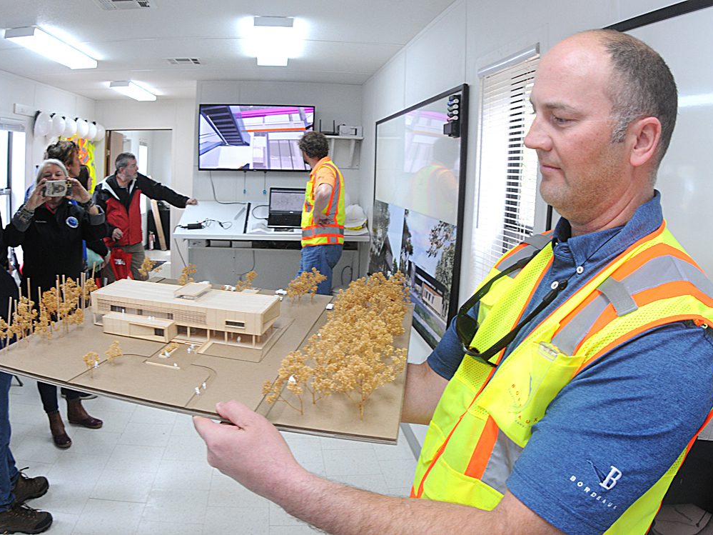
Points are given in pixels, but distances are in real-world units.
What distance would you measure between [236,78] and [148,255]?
418 cm

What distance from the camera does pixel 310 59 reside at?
5.43m

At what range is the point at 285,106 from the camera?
707cm

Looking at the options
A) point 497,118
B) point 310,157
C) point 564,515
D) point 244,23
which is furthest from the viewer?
point 310,157

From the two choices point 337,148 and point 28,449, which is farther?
point 337,148

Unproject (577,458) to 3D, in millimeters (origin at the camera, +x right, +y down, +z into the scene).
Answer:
(289, 251, 793)

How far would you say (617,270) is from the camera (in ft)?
2.99

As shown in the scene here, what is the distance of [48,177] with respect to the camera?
315 cm

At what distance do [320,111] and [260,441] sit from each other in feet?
21.4

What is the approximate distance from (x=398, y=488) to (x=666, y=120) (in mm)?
2584

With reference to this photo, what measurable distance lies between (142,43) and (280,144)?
254 centimetres

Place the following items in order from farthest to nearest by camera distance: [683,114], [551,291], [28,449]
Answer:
[28,449]
[683,114]
[551,291]

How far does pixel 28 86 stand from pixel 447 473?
7466mm

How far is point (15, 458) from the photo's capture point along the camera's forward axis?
3.19 metres

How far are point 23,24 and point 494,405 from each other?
4.52m

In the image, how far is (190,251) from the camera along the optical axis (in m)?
6.54

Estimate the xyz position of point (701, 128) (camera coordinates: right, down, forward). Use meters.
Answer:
(0.74, -0.30, 1.30)

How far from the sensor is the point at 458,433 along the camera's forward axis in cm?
105

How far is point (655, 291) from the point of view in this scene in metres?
0.83

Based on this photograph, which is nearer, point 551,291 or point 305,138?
point 551,291

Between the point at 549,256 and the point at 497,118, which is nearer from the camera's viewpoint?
the point at 549,256

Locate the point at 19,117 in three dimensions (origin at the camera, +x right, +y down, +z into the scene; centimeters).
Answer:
(-379, -169, 675)

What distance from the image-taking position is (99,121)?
9.34 metres
